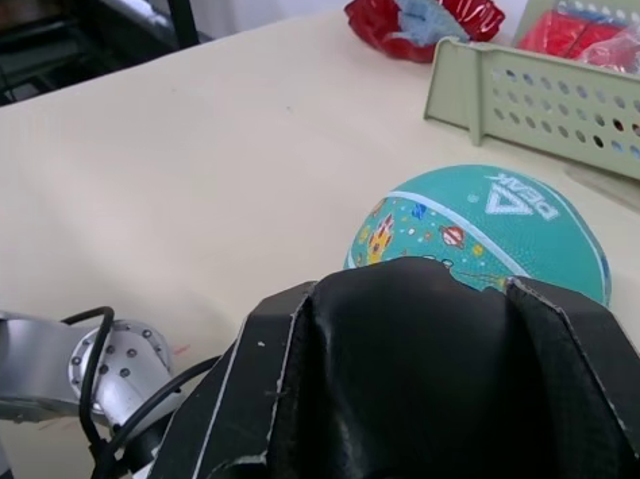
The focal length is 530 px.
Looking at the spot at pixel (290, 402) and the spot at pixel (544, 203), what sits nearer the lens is the spot at pixel (290, 402).
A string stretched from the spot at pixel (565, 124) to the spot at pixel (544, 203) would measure 28.2 centimetres.
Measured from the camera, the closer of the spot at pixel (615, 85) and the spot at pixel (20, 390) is the spot at pixel (20, 390).
